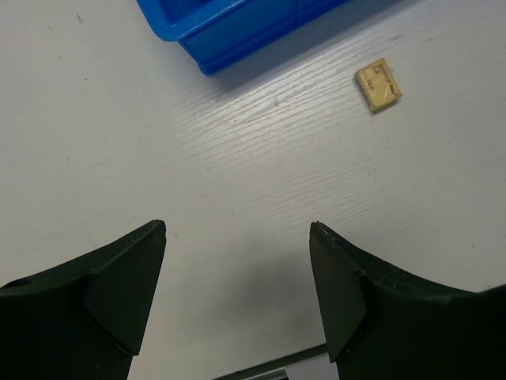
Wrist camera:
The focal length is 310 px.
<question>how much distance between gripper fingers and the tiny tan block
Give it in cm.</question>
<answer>16.3</answer>
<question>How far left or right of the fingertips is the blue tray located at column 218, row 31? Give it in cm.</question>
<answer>1.4 left</answer>
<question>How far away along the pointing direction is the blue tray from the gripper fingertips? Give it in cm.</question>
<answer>12.4</answer>
